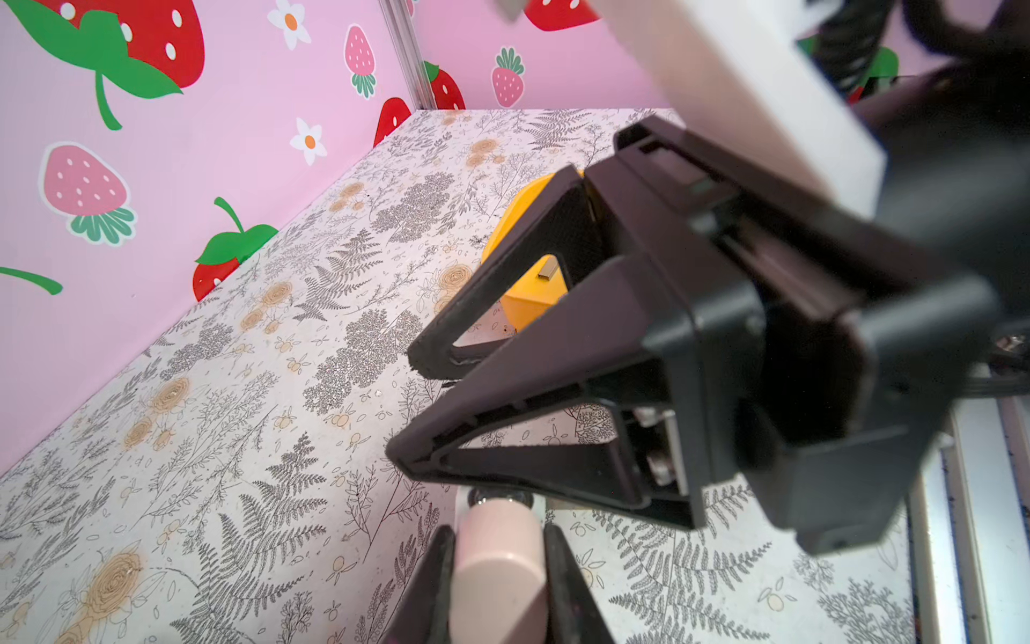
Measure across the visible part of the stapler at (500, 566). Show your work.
Real span ≈ 1.9 cm
Edges: (453, 566), (545, 566)
Apparent span = 545 - 453 = 92 px
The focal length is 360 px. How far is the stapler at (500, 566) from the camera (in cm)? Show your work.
Distance = focal length · real span / apparent span = 360 · 1.9 / 92 = 7.4 cm
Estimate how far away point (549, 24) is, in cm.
57.1
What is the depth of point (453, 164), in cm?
55.9
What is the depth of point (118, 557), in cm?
29.0
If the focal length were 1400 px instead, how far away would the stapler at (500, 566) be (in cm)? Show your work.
Distance = focal length · real span / apparent span = 1400 · 1.9 / 92 = 28.9 cm
